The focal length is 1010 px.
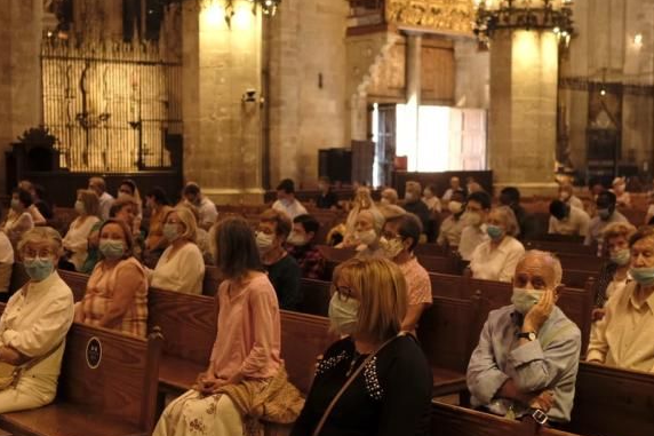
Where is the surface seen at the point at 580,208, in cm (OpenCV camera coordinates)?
(308, -11, 1225)

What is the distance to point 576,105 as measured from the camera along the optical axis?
2929cm

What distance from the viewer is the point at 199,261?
7135 millimetres

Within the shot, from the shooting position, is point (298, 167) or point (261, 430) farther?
point (298, 167)

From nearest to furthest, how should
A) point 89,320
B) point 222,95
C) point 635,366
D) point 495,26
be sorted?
point 635,366, point 89,320, point 222,95, point 495,26

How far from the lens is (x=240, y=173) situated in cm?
1595

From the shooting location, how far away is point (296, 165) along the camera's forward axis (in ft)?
77.6

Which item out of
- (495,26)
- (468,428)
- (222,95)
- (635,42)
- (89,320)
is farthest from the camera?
(635,42)

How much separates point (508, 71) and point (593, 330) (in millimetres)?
13622

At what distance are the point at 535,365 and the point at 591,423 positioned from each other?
1.82ft

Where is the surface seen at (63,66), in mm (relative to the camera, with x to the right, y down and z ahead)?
(-5458, -3125, 20928)

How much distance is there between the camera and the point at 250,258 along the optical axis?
5147 mm

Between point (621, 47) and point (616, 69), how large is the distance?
2.22ft

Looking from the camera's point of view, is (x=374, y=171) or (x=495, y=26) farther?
(x=374, y=171)

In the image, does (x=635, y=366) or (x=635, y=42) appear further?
(x=635, y=42)

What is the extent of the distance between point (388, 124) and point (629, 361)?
853 inches

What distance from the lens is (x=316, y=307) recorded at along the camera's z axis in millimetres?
7365

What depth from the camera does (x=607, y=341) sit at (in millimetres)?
5110

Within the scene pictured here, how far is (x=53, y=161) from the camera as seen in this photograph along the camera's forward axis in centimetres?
1864

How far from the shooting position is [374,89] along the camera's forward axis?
25781 millimetres

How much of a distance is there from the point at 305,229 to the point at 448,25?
62.0ft

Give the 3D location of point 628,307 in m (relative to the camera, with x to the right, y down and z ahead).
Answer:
(1.52, 0.45, 5.08)

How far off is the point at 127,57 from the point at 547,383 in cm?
1832
